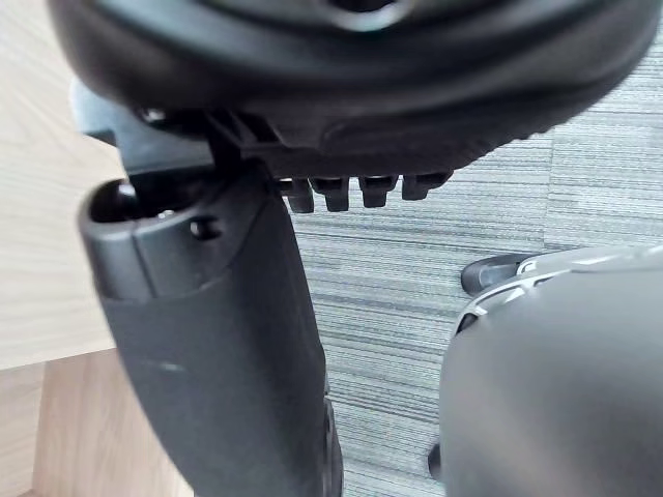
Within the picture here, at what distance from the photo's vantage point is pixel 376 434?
1.822 feet

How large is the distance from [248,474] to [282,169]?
0.067m

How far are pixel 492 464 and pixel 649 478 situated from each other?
49mm

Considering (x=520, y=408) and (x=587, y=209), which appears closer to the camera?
(x=520, y=408)

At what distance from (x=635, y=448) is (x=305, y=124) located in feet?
0.487

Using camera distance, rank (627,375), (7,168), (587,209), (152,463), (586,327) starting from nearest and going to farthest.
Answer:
1. (627,375)
2. (586,327)
3. (7,168)
4. (587,209)
5. (152,463)

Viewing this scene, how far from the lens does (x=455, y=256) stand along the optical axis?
1.768 ft

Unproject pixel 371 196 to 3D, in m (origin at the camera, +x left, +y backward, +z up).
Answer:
(-0.012, -0.110, 0.020)

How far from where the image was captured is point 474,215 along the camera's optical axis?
535mm

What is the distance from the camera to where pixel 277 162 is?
0.217 ft

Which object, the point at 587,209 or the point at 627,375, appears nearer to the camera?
the point at 627,375

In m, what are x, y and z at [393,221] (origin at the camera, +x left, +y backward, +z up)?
(-0.099, -0.566, 0.057)

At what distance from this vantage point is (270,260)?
0.197 feet

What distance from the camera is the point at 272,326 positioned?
6.0 centimetres

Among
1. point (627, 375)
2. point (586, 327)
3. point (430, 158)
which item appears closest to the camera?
point (430, 158)

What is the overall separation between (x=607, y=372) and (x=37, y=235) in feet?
1.481

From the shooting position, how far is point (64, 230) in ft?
1.084

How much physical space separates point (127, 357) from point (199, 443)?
0.076 feet

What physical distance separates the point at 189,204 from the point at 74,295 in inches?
15.82

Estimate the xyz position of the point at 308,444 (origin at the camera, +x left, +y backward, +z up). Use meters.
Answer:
(0.007, -0.075, -0.046)

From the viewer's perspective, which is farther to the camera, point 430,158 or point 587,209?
point 587,209

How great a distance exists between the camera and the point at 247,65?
4.1 centimetres

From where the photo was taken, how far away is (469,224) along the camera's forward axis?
53.6 cm
